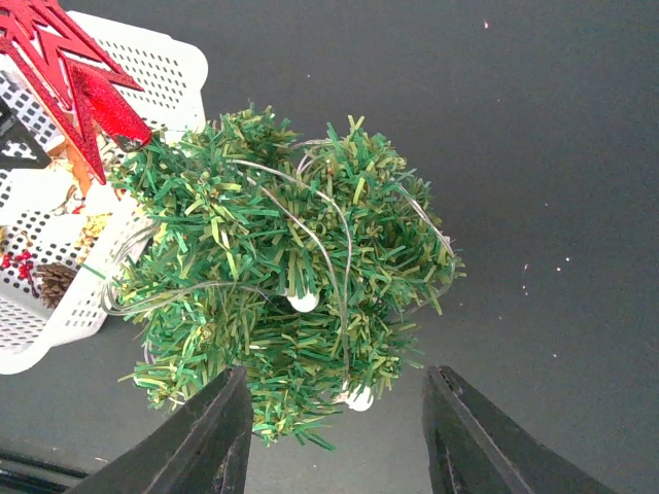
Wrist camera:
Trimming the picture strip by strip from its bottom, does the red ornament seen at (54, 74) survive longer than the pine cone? Yes
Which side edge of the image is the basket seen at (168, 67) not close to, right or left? Right
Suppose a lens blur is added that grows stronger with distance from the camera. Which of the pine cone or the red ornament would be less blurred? The red ornament
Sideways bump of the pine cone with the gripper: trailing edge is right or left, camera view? Right
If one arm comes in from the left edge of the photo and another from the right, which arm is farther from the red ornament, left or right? Right
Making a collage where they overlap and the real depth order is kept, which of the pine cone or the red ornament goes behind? The pine cone
